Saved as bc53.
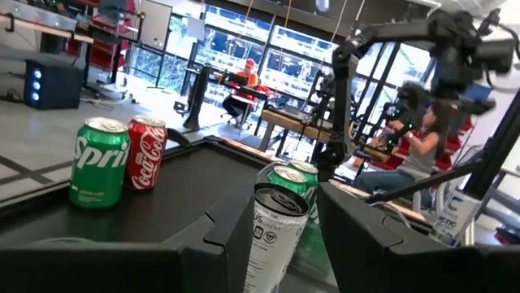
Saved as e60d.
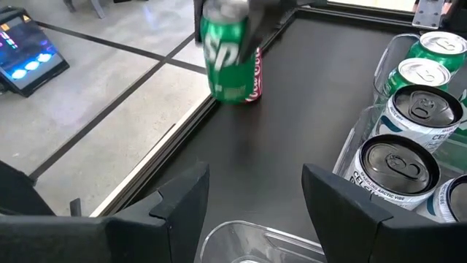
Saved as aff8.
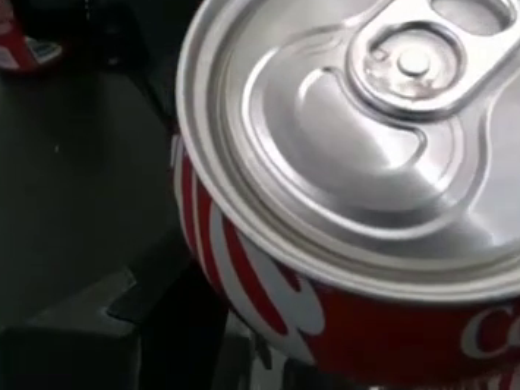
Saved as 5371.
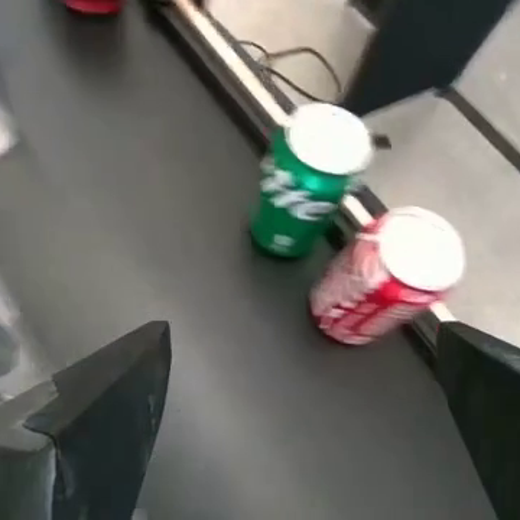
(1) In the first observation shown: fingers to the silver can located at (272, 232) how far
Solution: 12.1 cm
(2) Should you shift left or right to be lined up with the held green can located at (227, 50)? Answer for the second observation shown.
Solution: Left
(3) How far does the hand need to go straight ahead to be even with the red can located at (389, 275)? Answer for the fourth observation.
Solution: 15.8 cm
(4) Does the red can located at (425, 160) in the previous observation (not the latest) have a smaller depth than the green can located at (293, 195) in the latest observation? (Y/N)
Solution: Y
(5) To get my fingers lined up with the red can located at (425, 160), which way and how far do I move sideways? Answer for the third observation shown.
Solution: Right 0.4 cm
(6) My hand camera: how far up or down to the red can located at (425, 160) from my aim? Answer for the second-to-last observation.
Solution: Up 3.2 cm
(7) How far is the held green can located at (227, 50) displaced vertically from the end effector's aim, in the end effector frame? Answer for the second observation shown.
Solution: Up 5.3 cm
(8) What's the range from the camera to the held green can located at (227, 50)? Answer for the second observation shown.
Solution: 26.8 cm
